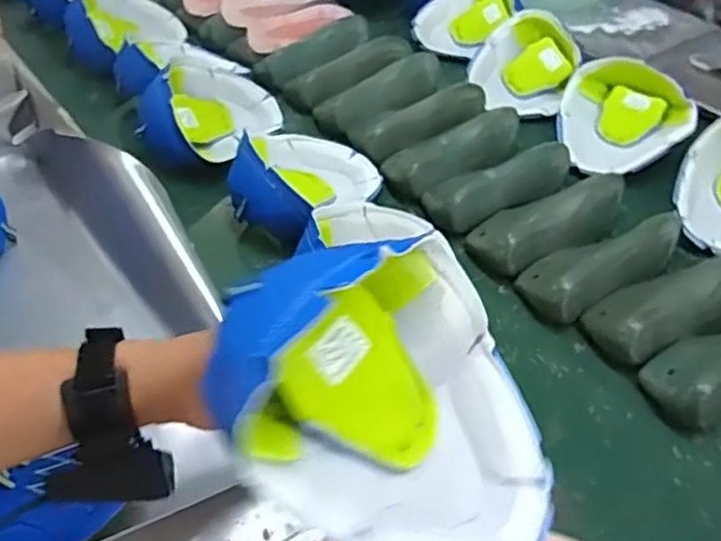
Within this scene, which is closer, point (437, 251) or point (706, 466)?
point (437, 251)

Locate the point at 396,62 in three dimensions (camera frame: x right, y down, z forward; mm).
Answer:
(52, -317, 1081)

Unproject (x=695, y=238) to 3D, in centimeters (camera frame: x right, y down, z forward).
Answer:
(42.1, -3.8, 88.3)

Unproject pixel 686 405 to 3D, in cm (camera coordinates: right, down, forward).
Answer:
(31.6, 13.3, 66.4)

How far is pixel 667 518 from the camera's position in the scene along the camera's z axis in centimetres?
60.3

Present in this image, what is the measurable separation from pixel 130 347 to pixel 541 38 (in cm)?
95.6

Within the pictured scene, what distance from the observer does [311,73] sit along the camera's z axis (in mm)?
1121

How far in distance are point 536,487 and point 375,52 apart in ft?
2.88

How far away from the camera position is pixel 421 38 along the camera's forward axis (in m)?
1.29

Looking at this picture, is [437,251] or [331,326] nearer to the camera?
[331,326]

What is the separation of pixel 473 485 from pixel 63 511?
333 millimetres

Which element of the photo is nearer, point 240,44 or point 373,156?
point 373,156

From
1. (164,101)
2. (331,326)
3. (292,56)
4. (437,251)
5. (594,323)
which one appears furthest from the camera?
(292,56)

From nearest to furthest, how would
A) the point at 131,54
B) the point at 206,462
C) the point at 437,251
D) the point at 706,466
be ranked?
the point at 437,251 → the point at 206,462 → the point at 706,466 → the point at 131,54

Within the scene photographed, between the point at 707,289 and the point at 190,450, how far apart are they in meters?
0.56

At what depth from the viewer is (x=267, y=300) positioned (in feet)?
1.14

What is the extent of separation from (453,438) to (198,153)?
68.3 cm

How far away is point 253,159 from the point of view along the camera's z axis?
2.836ft

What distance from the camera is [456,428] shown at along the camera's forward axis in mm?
397

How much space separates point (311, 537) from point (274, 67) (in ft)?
2.74

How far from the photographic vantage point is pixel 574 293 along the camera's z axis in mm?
767

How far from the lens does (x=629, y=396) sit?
713 millimetres

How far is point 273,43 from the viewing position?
1215mm
